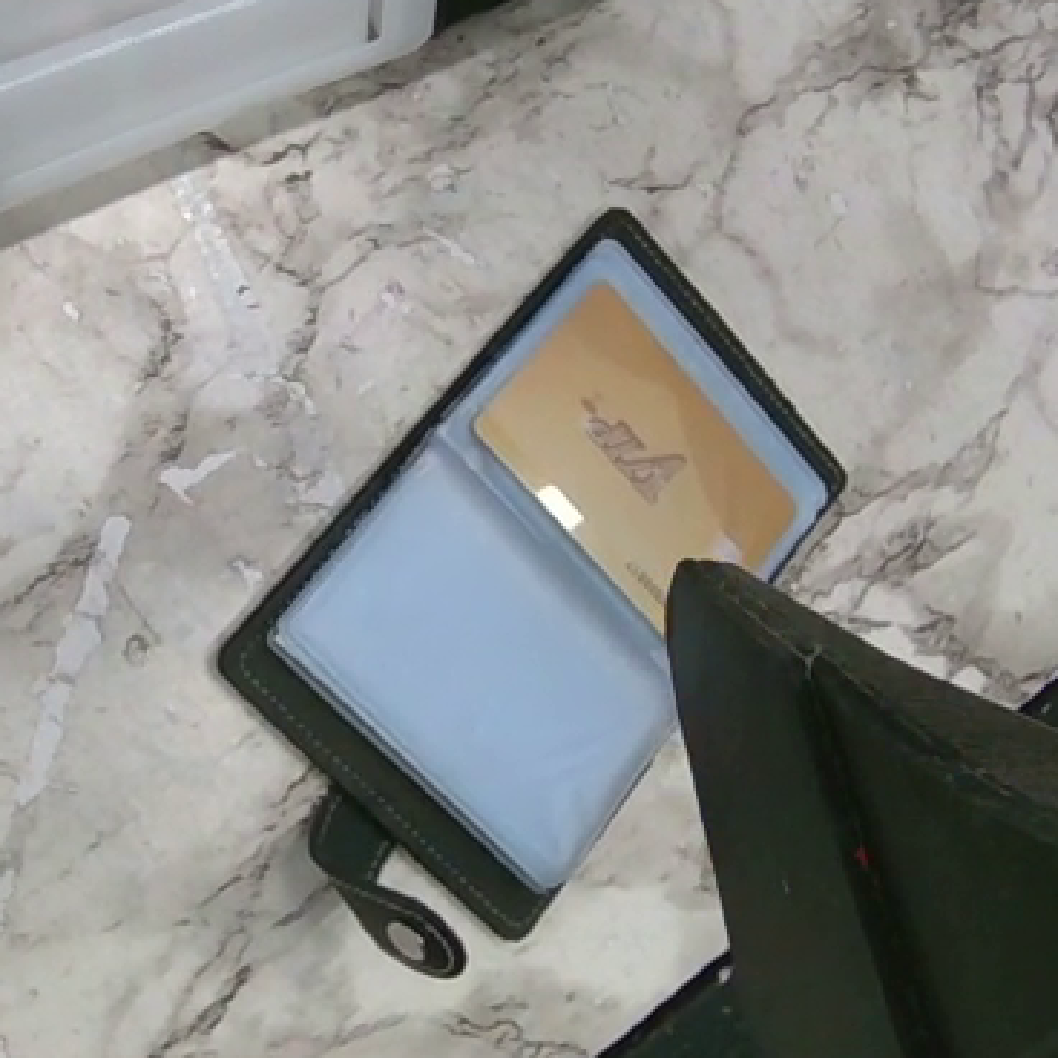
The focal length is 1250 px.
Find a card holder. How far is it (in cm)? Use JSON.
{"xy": [444, 659], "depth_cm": 29.1}
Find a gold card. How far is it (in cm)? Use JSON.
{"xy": [605, 429], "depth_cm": 31.4}
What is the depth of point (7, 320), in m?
0.27
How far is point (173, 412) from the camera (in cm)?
27.9
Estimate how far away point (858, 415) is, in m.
0.36
